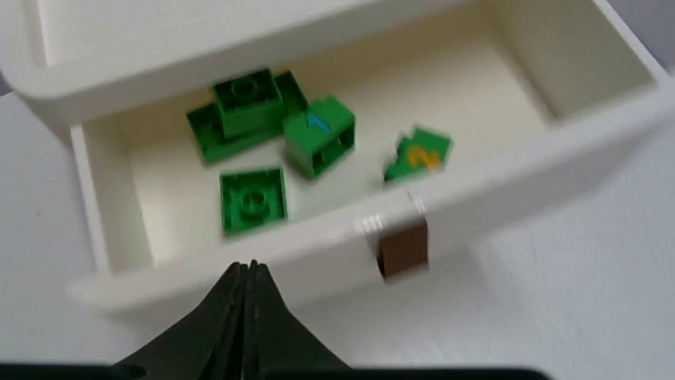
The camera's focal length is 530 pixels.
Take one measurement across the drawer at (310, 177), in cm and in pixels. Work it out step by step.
Actual span ≈ 24.0 cm
Edges: (92, 248), (658, 64)
Span in pixels = √((658 − 92)² + (248 − 64)²) = 595 px
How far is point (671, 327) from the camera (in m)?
0.38
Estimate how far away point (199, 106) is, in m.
0.30
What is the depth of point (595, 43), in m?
0.24
